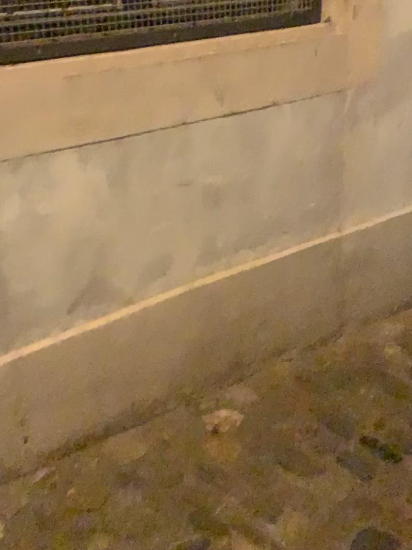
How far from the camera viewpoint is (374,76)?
2.27 meters

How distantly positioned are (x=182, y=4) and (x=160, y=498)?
1182 mm

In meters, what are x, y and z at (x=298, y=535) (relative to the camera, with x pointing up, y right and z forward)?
(-0.56, 0.20, 1.72)

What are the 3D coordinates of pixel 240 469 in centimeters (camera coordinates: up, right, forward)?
(-46, 8, 191)

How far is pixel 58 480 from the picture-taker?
183 centimetres

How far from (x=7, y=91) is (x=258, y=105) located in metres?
0.71

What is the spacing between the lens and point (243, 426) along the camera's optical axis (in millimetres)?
2057

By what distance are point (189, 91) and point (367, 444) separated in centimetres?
99

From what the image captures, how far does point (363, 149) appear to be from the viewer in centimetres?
233

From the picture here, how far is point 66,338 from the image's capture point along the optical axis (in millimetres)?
1809

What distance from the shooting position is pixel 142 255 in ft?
6.23

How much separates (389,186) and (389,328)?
48cm

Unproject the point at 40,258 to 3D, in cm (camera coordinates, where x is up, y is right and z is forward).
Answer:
(4, -37, 171)

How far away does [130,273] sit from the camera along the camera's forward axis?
189 centimetres

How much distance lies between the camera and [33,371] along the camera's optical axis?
1.77 m

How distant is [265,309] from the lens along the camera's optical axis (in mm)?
2226
